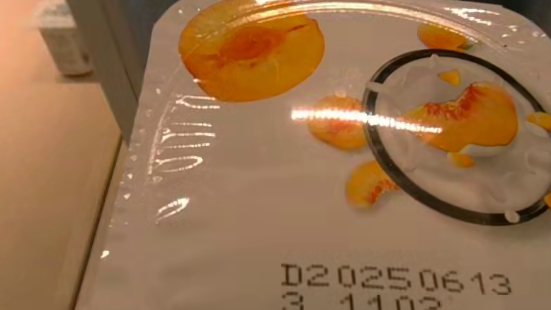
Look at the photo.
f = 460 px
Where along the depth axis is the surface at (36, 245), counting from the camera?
Roughly 37.0 cm from the viewpoint.

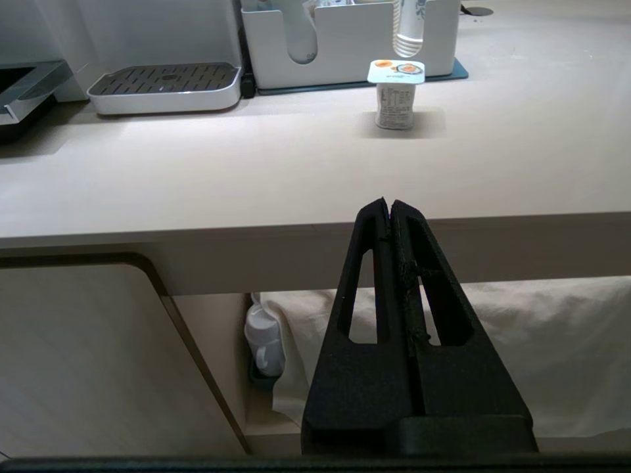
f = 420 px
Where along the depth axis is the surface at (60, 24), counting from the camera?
Roughly 55.5 cm from the viewpoint.

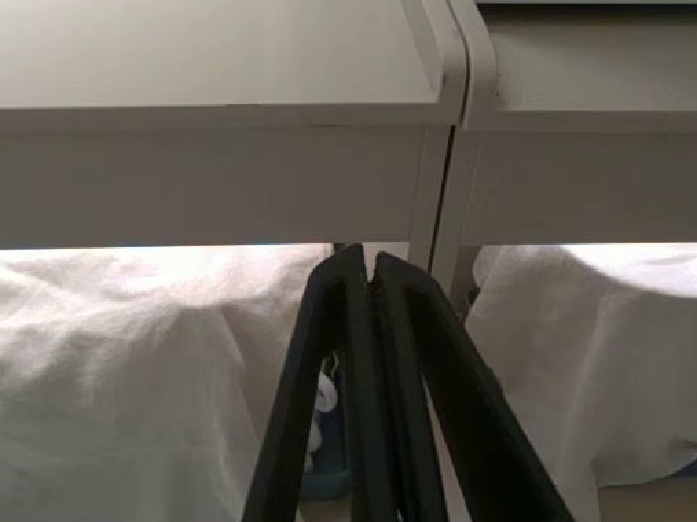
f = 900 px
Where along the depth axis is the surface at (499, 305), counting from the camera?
Roughly 87.5 cm from the viewpoint.

